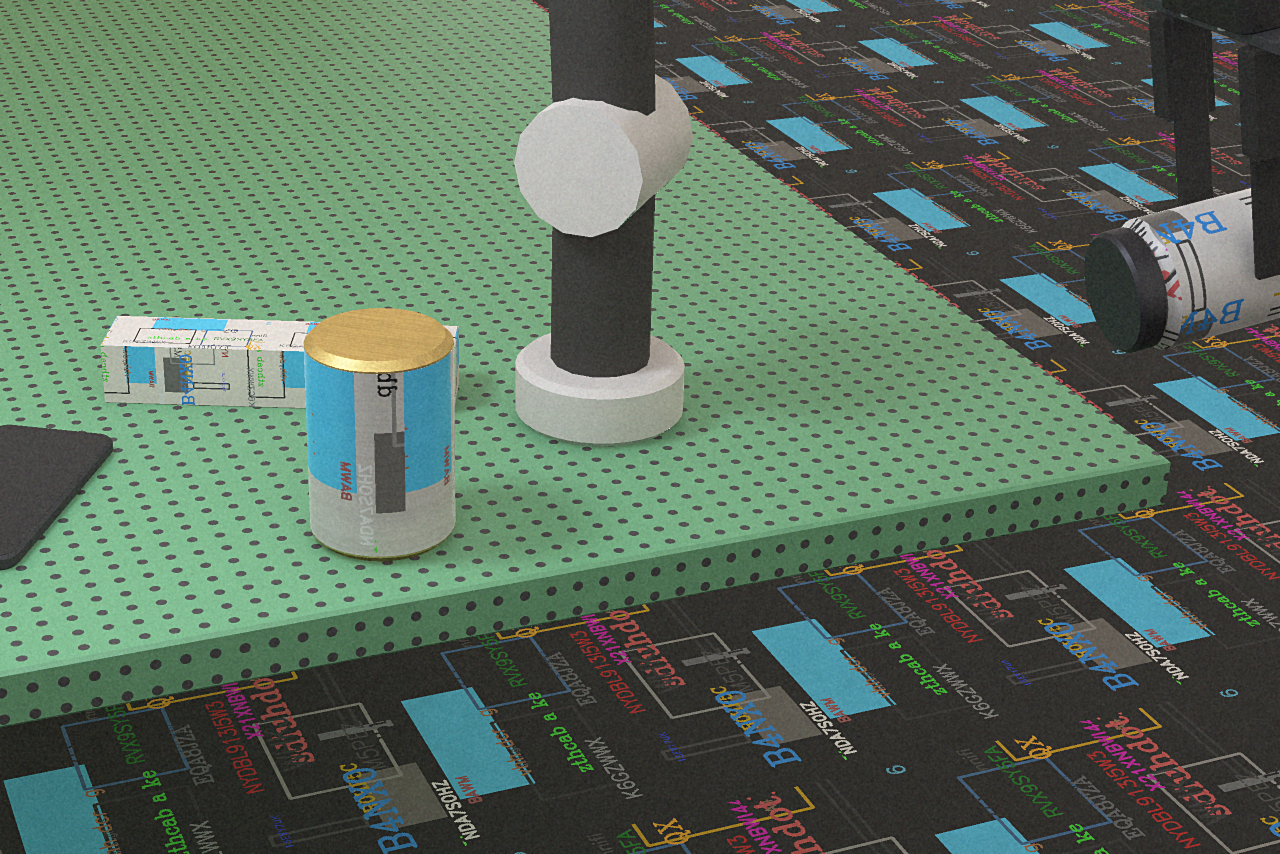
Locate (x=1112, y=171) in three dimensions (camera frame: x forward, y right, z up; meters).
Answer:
(3.767, 0.775, 0.419)

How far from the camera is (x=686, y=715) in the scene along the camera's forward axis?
7.409ft

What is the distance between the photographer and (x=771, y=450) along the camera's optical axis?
4.198ft

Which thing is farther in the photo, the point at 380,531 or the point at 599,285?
the point at 599,285

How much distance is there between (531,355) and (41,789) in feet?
3.348

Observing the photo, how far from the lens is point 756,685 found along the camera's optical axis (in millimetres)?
2312

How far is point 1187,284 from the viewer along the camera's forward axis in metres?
1.107

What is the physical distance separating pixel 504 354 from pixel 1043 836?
0.935m

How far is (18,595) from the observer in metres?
1.112

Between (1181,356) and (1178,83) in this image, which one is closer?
(1178,83)

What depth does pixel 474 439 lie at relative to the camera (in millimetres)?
1281

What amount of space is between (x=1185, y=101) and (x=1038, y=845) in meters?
1.084

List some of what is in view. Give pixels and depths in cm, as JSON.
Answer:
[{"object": "can", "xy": [380, 433], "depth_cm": 111.8}]

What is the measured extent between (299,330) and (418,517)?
0.218 m

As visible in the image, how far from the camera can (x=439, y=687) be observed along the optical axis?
2.291 metres

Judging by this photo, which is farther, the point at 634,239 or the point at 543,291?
the point at 543,291

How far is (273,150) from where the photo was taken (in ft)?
5.616

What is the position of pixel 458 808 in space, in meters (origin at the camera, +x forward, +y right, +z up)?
(2.106, -0.166, -0.350)
